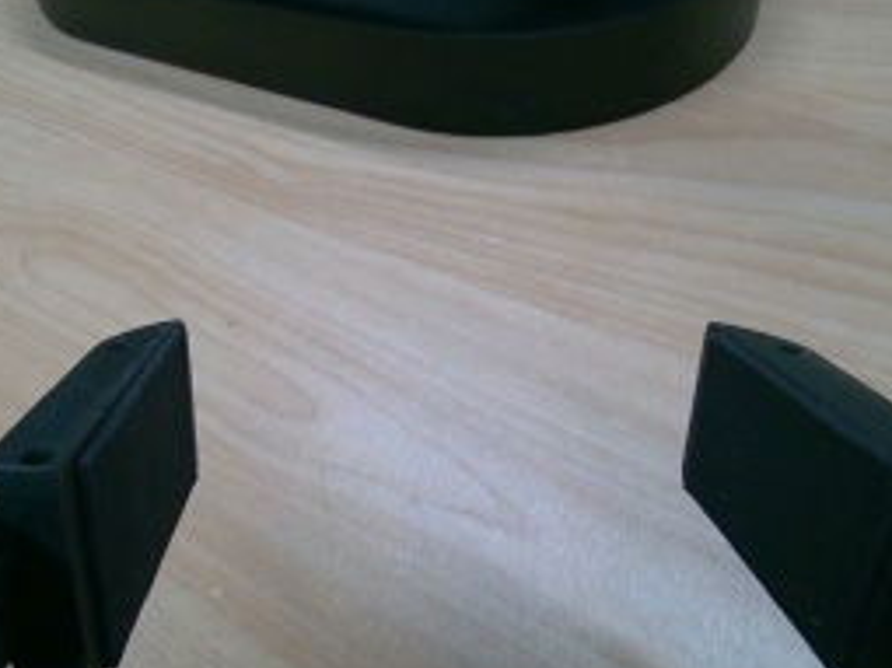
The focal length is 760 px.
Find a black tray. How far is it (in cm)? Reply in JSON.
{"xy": [439, 68], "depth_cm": 20.1}
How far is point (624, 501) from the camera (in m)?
0.137
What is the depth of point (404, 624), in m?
0.128
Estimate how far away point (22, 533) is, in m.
0.066
